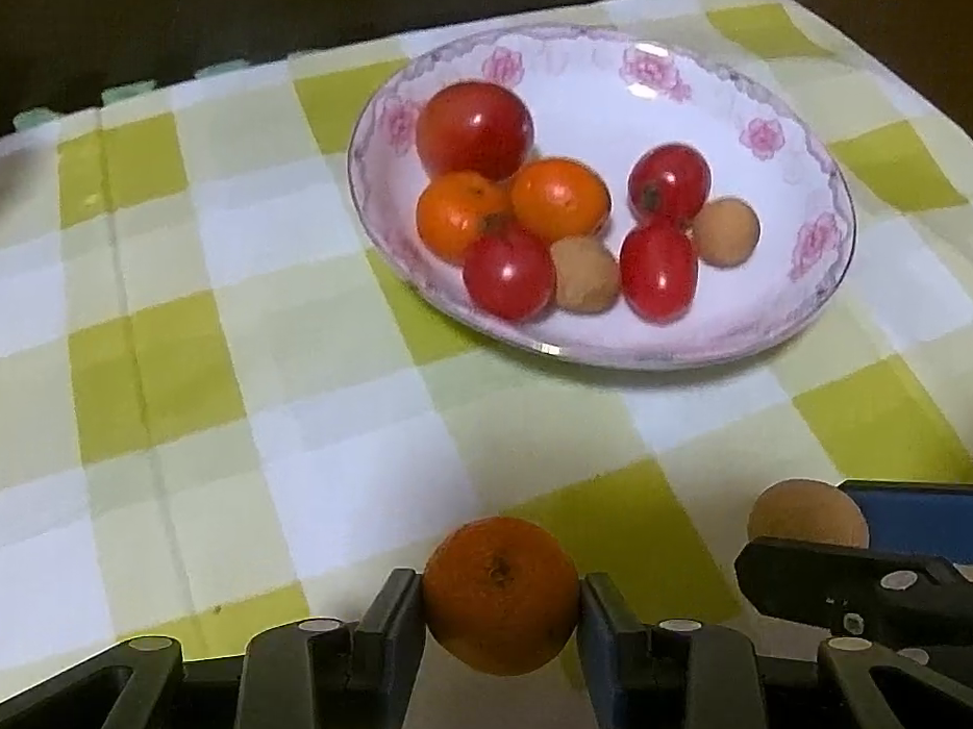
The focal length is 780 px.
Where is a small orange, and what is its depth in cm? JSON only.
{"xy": [500, 588], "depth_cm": 13.6}
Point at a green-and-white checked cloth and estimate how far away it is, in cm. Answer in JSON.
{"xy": [153, 396], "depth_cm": 23.0}
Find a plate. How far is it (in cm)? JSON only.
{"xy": [604, 95], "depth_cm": 31.4}
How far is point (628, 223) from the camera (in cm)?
28.0
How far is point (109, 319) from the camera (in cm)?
24.4
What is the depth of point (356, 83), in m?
0.324
